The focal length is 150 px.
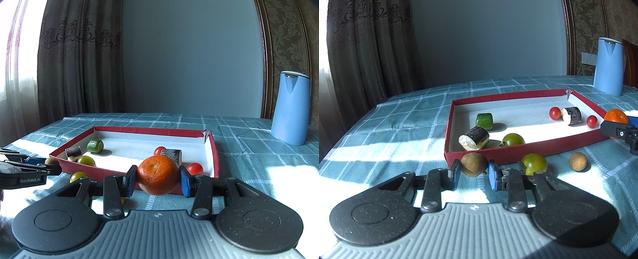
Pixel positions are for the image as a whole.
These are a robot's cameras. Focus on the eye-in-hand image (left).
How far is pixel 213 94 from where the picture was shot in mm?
1058

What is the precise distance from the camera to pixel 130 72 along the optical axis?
1328 mm

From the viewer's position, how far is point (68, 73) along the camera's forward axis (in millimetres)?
839

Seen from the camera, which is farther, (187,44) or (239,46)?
(187,44)

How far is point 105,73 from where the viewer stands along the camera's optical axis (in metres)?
1.21

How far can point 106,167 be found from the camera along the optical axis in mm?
276

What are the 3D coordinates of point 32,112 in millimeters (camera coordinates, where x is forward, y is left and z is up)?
(705, 805, 135)

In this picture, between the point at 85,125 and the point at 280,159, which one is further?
the point at 85,125

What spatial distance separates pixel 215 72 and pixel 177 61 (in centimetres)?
32.0

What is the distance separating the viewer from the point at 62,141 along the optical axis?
0.40 meters

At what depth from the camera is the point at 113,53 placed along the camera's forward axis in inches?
49.29

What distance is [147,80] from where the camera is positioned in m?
1.28

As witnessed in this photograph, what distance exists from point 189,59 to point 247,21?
60.2 cm

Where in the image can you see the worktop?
[259, 159]

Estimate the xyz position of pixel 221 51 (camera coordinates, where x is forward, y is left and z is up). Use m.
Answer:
(0.919, -0.475, 0.602)

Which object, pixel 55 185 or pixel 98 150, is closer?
pixel 55 185

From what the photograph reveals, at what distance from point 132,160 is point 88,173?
10.0 cm
